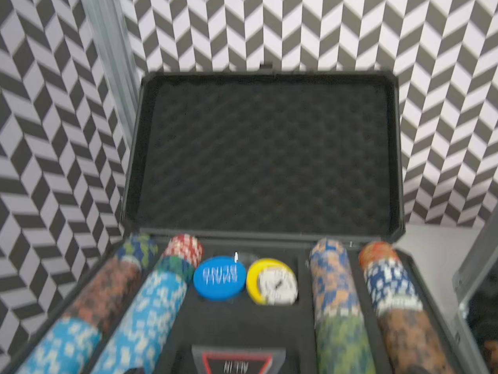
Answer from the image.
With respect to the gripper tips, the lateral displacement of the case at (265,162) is 1.0in right.
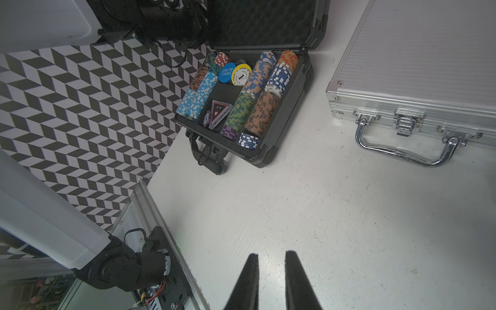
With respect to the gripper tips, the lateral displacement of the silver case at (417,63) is 7.2in right.
